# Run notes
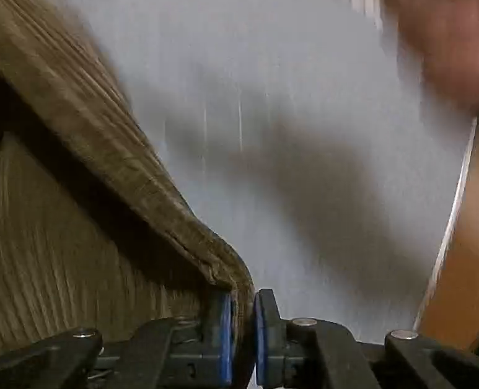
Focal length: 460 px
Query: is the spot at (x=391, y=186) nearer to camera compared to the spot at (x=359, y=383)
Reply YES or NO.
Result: NO.
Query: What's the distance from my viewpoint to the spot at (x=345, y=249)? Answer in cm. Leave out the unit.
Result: 33.7
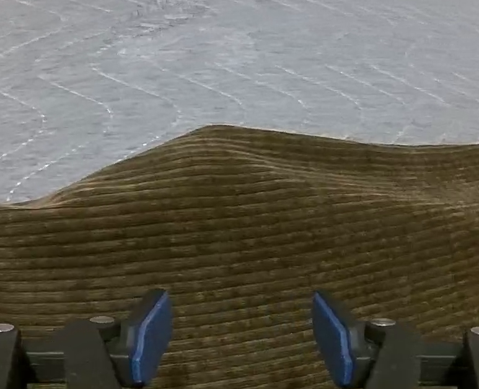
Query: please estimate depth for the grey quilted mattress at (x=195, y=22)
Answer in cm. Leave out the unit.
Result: 46.2
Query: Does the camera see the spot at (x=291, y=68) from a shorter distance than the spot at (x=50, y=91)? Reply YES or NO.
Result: NO.
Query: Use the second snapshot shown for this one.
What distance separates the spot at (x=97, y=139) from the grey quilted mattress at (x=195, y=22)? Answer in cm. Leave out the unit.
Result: 19.5
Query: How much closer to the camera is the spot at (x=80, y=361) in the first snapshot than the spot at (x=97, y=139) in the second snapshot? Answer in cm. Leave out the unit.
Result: 25.6
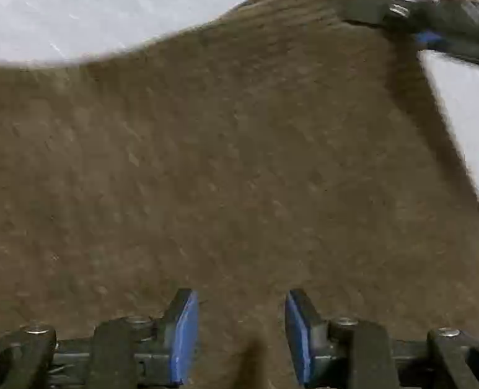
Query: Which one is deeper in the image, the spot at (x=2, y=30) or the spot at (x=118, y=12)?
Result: spot at (x=118, y=12)
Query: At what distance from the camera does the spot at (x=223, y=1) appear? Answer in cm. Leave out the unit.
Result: 45.6
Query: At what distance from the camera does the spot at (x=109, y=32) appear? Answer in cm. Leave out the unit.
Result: 35.1
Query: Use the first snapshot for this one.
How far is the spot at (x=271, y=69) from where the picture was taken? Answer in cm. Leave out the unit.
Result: 45.9
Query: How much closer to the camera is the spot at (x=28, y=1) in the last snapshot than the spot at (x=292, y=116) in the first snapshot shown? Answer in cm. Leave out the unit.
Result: 8.6
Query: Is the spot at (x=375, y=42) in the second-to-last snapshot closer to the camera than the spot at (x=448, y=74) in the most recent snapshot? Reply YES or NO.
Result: YES.
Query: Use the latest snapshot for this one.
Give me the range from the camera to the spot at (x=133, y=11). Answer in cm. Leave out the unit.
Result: 38.2
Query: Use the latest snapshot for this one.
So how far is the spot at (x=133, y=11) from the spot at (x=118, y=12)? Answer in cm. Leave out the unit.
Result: 1.5
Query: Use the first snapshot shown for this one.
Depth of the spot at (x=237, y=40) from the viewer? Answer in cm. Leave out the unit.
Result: 46.8
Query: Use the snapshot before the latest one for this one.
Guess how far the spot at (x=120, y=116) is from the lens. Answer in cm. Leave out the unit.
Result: 36.0
